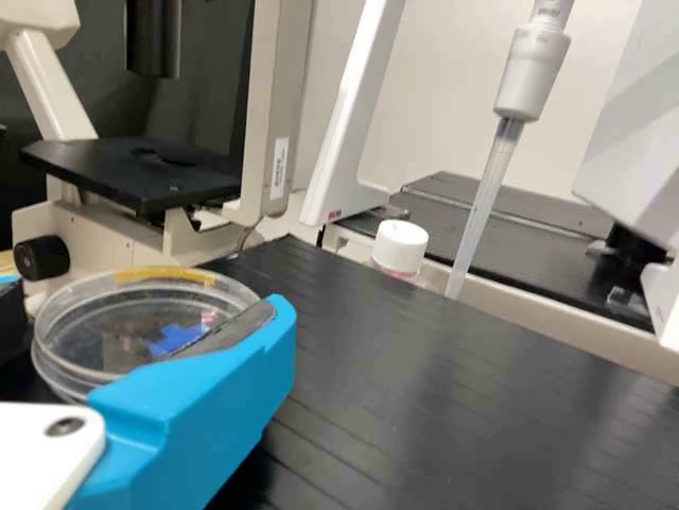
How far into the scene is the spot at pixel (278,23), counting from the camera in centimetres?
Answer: approximately 33.9 cm
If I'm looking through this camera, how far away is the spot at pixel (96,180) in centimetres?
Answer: approximately 36.2 cm
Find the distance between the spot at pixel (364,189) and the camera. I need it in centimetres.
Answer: approximately 45.9 cm
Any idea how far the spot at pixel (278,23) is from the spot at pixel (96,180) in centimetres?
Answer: approximately 17.7 cm
